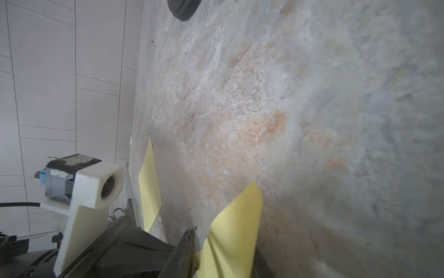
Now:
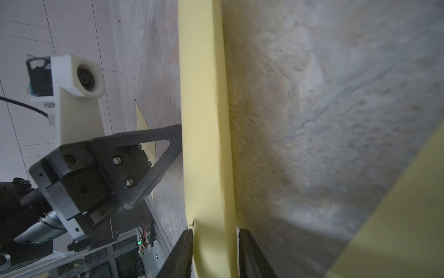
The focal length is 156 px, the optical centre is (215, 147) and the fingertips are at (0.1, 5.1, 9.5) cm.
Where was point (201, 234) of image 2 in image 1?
out of view
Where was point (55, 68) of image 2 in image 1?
[79, 185]
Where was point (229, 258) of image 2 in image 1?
out of view
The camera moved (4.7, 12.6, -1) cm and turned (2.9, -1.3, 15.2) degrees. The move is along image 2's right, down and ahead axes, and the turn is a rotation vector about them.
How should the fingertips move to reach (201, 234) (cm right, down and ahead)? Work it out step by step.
In image 1: out of view, so can't triangulate
Depth ≈ 8.6 cm
Right of the camera ≈ -0.7 cm
Down from the camera ≈ 4.5 cm
Offset = (right, down, depth) − fingertips = (-0.7, 4.5, 8.6) − (0.1, 5.1, 9.5) = (-0.8, -0.6, -0.9) cm
Would closing now pinch that exact spot? yes
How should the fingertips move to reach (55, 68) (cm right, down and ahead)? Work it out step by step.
In image 1: (79, 185)
Lens distortion: small
With the camera's turn undone = (79, 185) rotated by (-2.9, 1.3, -15.2) degrees = (98, 227)
Shift in y = 227 − 68 = 159 px
Pixels from centre = 227 − 147 = 80 px
Depth = (focal length × move down − pixels from centre × move ahead) / shift = (156 × 12.6 − 80 × (-1)) / 159 = (1965.6 − (-80)) / 159 = 2045.6 / 159 = 12.9 cm
Right of the camera ≈ -13.2 cm
Down from the camera ≈ -6.1 cm
Offset = (right, down, depth) − fingertips = (-13.2, -6.1, 12.9) − (0.1, 5.1, 9.5) = (-13.3, -11.2, 3.4) cm
Would closing now pinch that exact spot? no
